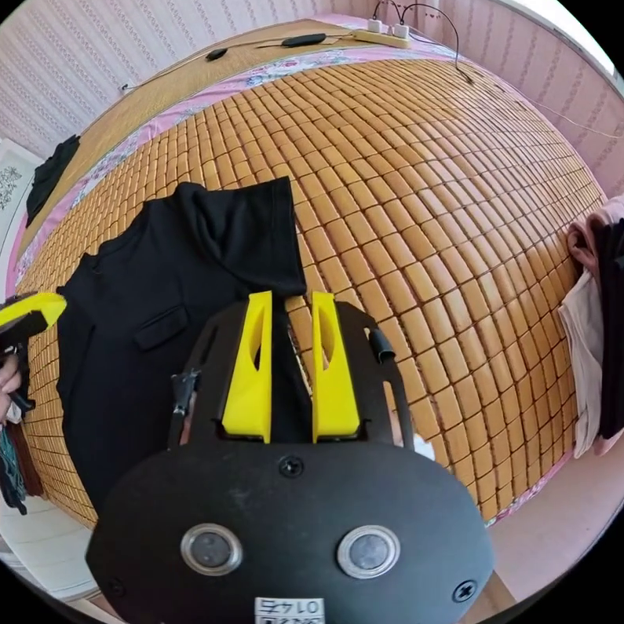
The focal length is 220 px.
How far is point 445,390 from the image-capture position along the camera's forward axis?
0.17m

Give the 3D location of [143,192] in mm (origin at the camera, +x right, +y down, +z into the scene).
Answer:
(-289, -202, 270)

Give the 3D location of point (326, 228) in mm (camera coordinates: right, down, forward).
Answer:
(16, -87, 217)

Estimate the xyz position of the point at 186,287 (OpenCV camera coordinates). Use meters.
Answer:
(-0.138, -0.025, 0.215)

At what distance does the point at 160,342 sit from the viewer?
0.21m

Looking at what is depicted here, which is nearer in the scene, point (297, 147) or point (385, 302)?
point (385, 302)

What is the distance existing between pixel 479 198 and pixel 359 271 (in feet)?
0.62

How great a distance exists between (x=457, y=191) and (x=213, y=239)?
11.55 inches

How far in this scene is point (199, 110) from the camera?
0.31 meters

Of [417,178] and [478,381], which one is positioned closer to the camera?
[478,381]

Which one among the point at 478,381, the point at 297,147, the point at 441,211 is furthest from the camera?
the point at 297,147

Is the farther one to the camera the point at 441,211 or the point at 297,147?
the point at 297,147

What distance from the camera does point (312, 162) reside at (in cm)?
23.7

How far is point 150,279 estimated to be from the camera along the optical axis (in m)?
0.23

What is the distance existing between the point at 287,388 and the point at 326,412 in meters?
0.12

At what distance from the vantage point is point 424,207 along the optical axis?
207 millimetres

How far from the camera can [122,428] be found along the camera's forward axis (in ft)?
0.63

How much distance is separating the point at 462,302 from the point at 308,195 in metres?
0.20

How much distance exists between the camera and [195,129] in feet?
0.96

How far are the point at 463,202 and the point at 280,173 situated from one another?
0.743ft

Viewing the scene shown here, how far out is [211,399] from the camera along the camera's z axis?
0.209 ft

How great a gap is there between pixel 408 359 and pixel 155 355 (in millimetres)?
261

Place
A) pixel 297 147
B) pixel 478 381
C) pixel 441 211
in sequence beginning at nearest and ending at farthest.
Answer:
1. pixel 478 381
2. pixel 441 211
3. pixel 297 147
